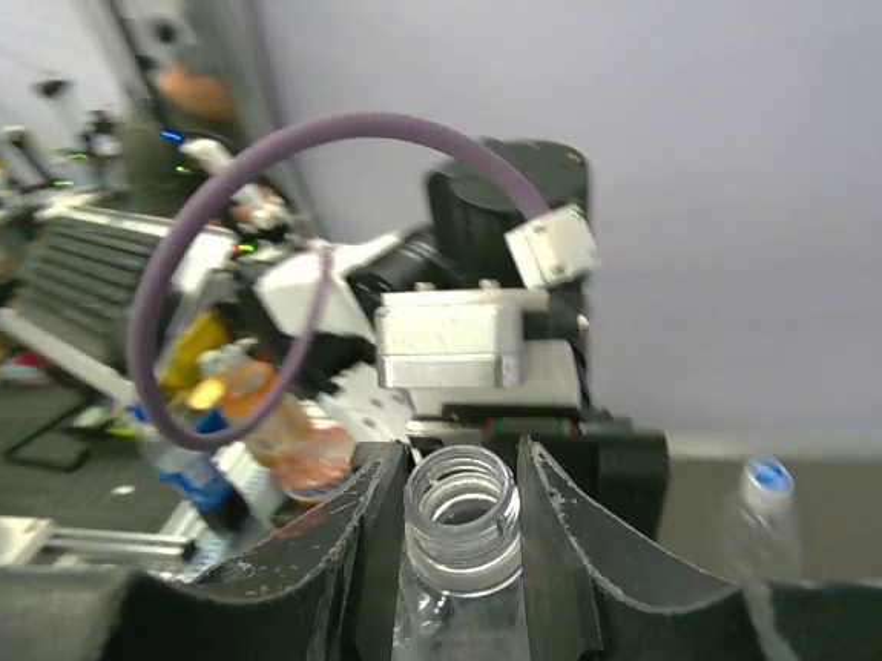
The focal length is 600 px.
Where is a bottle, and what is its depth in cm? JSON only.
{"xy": [760, 545], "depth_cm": 48.8}
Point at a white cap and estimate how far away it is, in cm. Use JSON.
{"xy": [766, 482], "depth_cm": 45.3}
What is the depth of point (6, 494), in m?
2.374
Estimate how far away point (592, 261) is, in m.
0.168
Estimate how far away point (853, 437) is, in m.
0.754
